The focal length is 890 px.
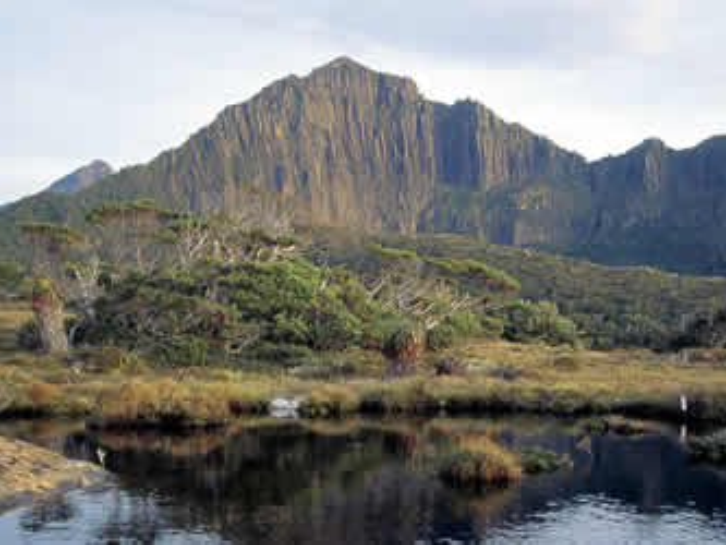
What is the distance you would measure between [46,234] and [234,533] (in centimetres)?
3555

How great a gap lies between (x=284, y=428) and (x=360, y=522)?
40.3 ft

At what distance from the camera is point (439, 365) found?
134ft

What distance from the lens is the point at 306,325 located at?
1708 inches

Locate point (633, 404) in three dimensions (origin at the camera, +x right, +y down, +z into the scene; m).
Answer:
(9.77, 4.76, 31.72)

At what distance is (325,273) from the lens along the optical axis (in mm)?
51083

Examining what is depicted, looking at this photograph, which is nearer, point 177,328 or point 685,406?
point 685,406

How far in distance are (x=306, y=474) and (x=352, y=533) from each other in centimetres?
530

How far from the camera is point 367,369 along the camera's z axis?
39238 millimetres

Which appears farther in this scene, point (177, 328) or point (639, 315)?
point (639, 315)

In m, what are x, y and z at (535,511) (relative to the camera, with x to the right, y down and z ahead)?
(3.21, 4.44, 16.41)

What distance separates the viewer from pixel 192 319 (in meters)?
41.5

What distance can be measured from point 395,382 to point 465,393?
9.92 feet

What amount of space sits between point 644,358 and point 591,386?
58.6 ft

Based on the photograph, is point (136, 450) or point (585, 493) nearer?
point (585, 493)

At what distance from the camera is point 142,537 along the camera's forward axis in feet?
47.2

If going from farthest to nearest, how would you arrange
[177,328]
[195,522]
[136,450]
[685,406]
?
[177,328] → [685,406] → [136,450] → [195,522]

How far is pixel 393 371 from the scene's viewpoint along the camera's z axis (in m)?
39.9

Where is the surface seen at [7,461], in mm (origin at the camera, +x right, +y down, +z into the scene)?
(-7003, 3727, 17821)

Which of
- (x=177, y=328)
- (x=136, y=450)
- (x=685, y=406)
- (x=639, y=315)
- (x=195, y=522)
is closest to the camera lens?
(x=195, y=522)

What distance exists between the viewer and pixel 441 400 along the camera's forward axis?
32383mm

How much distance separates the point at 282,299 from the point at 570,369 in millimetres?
14611

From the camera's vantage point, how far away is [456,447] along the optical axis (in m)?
20.4
